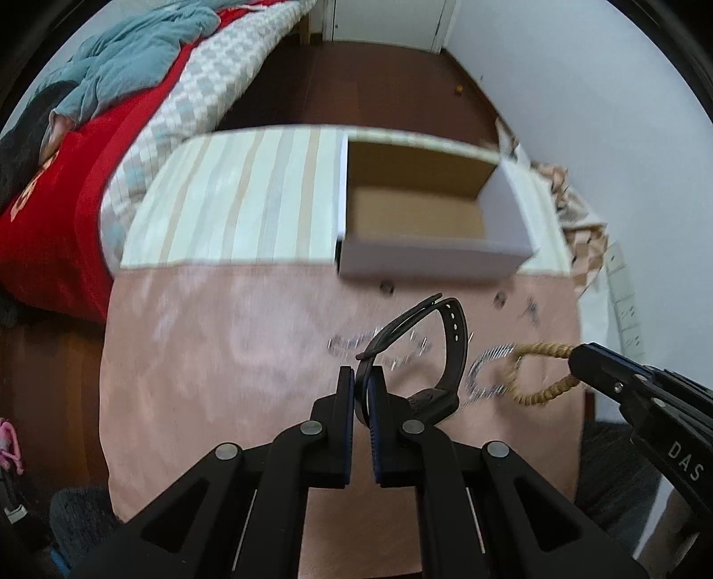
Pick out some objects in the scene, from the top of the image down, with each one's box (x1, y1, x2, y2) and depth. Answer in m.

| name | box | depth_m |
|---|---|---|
| brown checkered cloth | [496, 118, 608, 297] | 0.570 |
| white cardboard box | [336, 138, 534, 281] | 0.287 |
| silver earring | [518, 296, 540, 327] | 0.269 |
| silver chain bracelet | [327, 327, 432, 371] | 0.236 |

